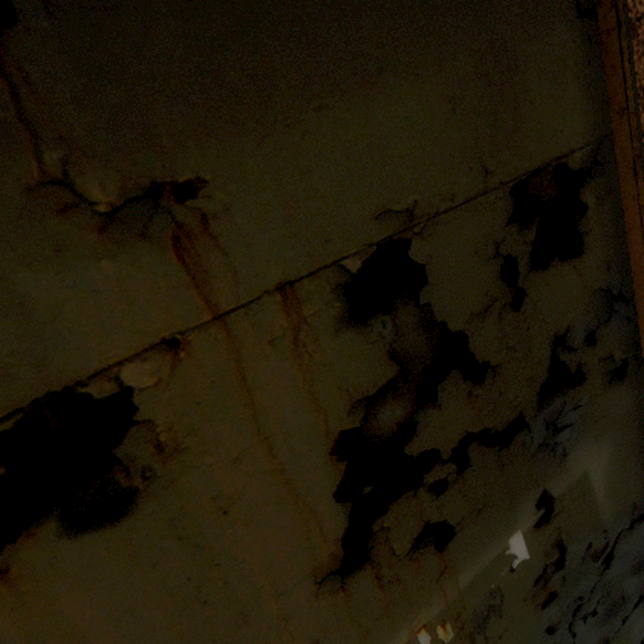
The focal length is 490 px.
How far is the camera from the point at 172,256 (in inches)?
32.6

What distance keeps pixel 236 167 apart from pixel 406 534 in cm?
86

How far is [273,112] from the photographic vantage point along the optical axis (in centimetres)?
91

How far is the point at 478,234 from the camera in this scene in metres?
1.16

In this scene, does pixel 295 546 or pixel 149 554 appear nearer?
pixel 149 554

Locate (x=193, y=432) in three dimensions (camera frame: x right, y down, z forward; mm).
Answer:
(-221, 196, 845)

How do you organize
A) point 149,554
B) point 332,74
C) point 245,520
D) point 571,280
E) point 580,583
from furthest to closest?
1. point 580,583
2. point 571,280
3. point 332,74
4. point 245,520
5. point 149,554

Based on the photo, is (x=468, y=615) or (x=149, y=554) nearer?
(x=149, y=554)

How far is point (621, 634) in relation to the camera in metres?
1.61

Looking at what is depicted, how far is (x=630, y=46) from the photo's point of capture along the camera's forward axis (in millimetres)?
1312

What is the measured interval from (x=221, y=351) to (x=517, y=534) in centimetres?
100

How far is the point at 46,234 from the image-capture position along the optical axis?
74 centimetres

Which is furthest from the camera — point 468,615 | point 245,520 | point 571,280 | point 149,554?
point 571,280

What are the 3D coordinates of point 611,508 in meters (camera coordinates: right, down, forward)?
(0.97, 0.63, 1.52)

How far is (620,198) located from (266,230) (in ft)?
3.68

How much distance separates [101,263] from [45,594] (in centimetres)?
52

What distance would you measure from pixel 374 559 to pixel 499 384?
0.54m

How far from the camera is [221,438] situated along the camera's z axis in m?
0.87

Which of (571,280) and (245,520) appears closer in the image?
(245,520)

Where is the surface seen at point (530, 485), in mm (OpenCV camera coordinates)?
(591, 466, 1303)

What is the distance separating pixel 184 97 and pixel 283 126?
0.17m

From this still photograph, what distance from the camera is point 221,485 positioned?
870mm

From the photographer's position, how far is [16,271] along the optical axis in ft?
2.38
